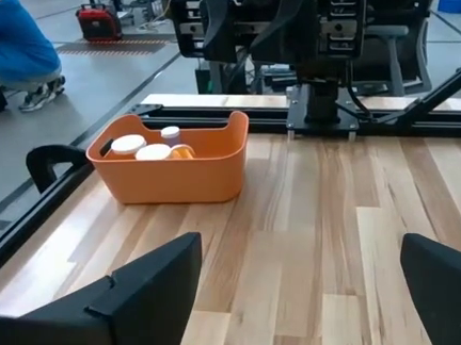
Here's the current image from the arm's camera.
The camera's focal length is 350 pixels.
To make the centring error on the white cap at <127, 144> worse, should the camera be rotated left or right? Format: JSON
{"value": "right"}

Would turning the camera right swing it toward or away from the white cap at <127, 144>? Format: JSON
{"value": "away from"}

